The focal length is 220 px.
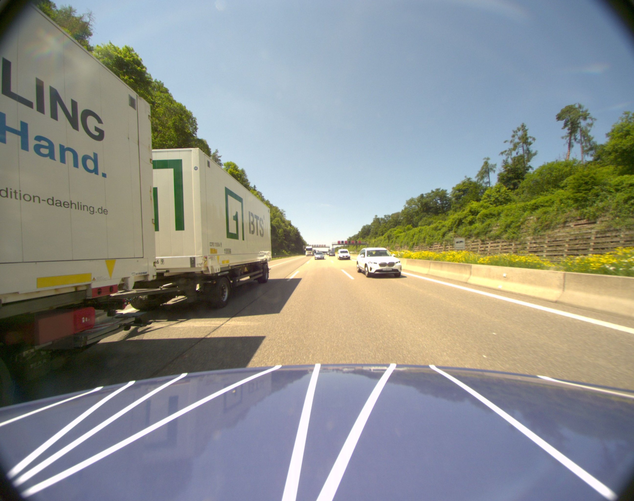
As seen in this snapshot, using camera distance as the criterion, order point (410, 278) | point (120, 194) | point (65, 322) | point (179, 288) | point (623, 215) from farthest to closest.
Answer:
point (623, 215), point (410, 278), point (179, 288), point (120, 194), point (65, 322)

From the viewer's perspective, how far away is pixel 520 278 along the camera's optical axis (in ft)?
22.8

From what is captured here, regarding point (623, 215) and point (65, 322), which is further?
point (623, 215)

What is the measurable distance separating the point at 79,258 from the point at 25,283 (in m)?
0.53

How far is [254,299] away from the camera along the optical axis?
314 inches

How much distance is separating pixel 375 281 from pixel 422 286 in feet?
7.80

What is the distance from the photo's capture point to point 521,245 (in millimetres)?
32403

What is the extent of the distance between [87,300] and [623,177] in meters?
40.4

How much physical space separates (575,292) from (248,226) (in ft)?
32.1

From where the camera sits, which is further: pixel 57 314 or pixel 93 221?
pixel 93 221

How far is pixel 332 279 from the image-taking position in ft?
41.3

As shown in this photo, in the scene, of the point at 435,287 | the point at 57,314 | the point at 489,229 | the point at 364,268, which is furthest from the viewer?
the point at 489,229

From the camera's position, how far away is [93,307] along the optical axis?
2.69m

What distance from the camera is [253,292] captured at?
31.1 ft

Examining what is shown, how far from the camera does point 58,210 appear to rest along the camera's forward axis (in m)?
2.37

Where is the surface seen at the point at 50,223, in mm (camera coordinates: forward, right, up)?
(2280, -2744, 303)

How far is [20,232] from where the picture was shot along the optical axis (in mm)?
2064

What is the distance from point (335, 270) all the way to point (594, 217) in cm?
3010

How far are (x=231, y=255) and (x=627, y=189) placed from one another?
3723cm

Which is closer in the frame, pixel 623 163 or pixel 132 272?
pixel 132 272

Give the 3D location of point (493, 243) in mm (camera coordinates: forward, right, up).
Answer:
(37798, 29808, 1573)

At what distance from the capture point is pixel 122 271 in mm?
3083

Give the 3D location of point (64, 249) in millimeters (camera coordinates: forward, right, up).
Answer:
(2403, -2742, 32)
